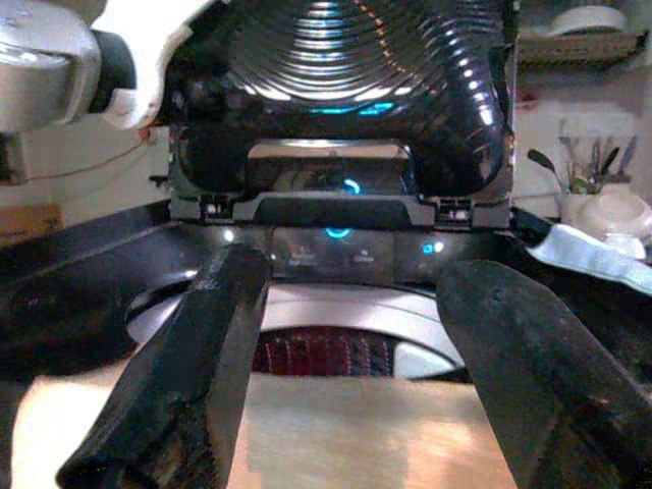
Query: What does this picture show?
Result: It shows a robot gripper's dark fingers in front of a black appliance with an open, ribbed lid.
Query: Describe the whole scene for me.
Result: Two dark gripper fingers reach toward a black appliance with its glossy, ribbed lid raised and blue lights glowing on its front panel. A light wood-coloured surface lies below the fingers. Utensils in a holder and a wall shelf can be seen in the background on the right.
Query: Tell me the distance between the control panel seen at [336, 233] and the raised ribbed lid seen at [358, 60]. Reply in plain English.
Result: From the control panel seen at [336, 233] to the raised ribbed lid seen at [358, 60] it is 22.0 cm.
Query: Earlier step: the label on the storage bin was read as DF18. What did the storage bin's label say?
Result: DF18
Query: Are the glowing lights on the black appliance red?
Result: No, they're blue.
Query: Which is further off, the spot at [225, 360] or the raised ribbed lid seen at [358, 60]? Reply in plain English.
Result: Ranking the spot at [225, 360] and the raised ribbed lid seen at [358, 60] by depth, the farther comes out as the raised ribbed lid seen at [358, 60].
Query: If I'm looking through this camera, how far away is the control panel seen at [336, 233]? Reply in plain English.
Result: The control panel seen at [336, 233] appears at a camera distance of 56.3 cm.
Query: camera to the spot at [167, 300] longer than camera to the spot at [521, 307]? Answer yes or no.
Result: Yes.
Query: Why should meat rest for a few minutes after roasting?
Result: Resting helps the meat keep its juices when it is cut.
